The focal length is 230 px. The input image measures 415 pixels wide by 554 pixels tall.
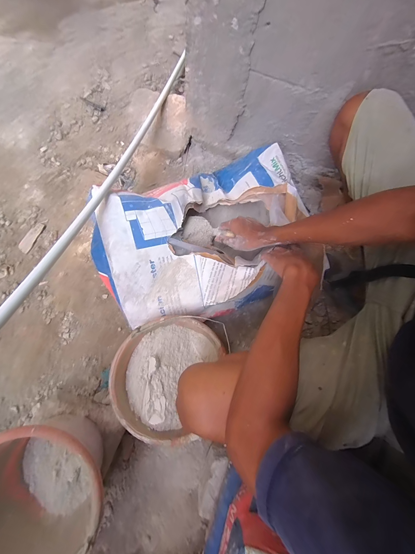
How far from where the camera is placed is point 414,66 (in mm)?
438

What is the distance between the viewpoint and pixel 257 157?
62.9cm

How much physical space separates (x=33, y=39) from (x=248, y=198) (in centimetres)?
110.0

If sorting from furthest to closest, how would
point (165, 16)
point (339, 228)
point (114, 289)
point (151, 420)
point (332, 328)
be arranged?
1. point (165, 16)
2. point (332, 328)
3. point (114, 289)
4. point (151, 420)
5. point (339, 228)

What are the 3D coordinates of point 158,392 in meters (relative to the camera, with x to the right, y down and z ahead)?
(-0.097, 0.229, 0.447)

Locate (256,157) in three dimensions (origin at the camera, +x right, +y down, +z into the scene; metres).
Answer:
(0.137, -0.333, 0.629)

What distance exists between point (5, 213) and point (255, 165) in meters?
0.791

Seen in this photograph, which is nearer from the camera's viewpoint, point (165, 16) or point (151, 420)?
point (151, 420)

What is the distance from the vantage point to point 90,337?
0.619 meters

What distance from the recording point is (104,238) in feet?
1.634

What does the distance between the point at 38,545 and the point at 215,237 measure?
0.699m

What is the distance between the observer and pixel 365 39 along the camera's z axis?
42.1cm

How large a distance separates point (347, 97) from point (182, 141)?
0.454 metres

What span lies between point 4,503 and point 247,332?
62.2 cm

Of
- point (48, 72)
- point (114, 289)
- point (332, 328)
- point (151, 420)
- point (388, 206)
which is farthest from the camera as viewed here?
point (48, 72)

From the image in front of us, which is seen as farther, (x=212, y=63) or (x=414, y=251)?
(x=212, y=63)

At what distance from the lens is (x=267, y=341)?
0.307 metres

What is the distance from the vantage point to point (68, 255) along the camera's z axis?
672 millimetres

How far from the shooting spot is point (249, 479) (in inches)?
9.43

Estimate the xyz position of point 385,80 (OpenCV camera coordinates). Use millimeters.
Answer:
(373, -411, 473)

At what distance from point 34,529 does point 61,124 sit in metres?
1.094

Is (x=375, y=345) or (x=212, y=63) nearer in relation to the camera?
(x=375, y=345)

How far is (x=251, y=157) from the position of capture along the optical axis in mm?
639
